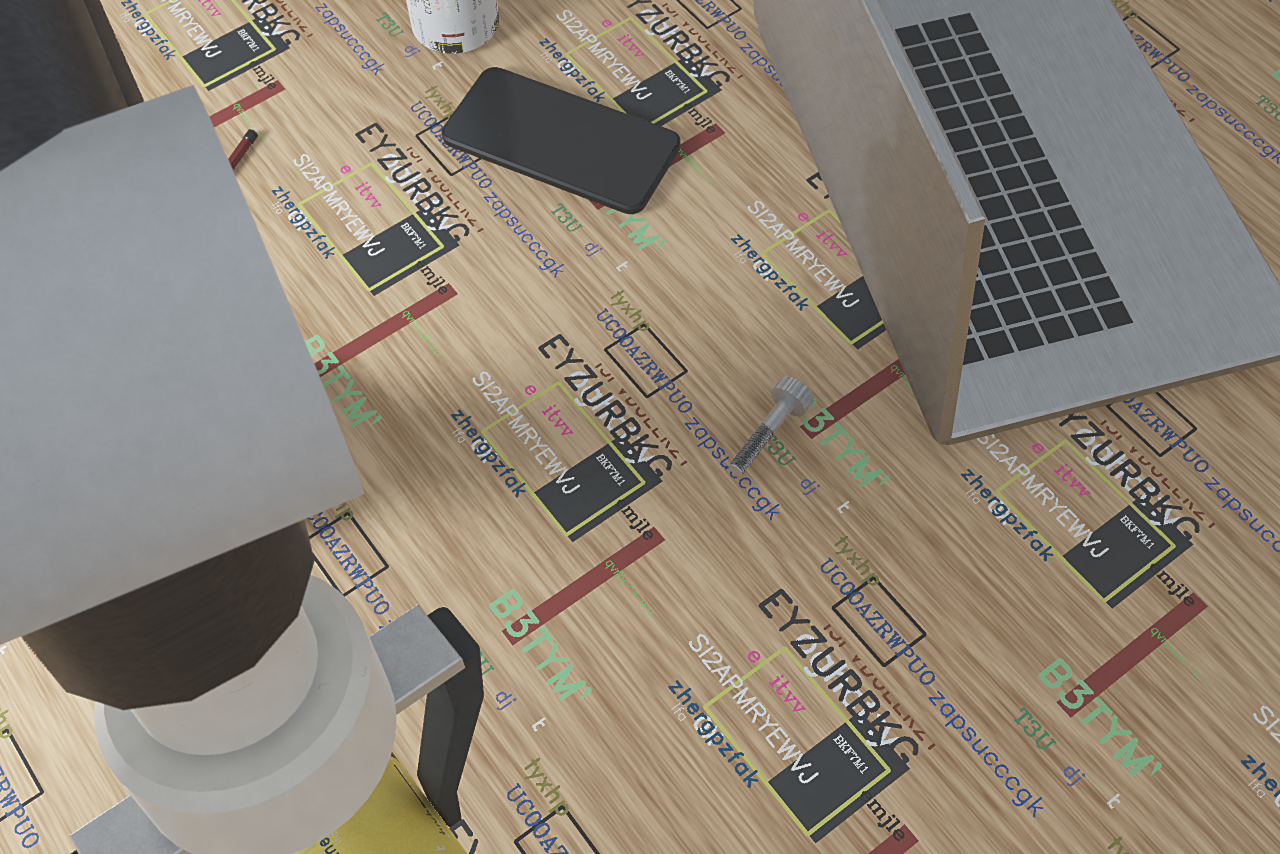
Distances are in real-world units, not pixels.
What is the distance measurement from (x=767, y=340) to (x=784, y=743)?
0.251m

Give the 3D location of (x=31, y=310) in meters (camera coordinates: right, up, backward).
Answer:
(-0.101, 0.019, -0.250)

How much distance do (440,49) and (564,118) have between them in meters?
0.106

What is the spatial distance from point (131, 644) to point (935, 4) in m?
0.860

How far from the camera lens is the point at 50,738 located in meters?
0.800

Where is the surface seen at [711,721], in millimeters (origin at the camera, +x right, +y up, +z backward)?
(38, -156, -799)

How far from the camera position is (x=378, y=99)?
1.017 meters

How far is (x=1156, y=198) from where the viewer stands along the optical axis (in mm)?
951

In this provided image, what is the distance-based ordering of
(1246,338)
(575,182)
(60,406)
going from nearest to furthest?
(60,406)
(1246,338)
(575,182)

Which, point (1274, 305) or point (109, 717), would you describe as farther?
point (1274, 305)

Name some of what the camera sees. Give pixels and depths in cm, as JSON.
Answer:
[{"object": "phone", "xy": [562, 140], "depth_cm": 98.6}, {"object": "bolt", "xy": [786, 404], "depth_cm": 87.5}]

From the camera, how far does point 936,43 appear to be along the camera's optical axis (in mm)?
1017

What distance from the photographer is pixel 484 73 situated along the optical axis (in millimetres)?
1016

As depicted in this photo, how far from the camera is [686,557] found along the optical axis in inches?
33.32

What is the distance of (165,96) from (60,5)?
0.035 m

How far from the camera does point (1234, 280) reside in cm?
91.9

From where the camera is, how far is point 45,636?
30.4 centimetres

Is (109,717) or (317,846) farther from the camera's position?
(317,846)
